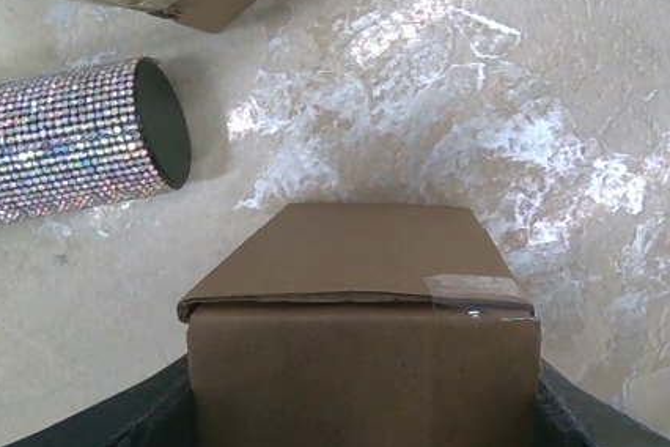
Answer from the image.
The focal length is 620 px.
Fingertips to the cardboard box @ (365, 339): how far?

4.6 cm

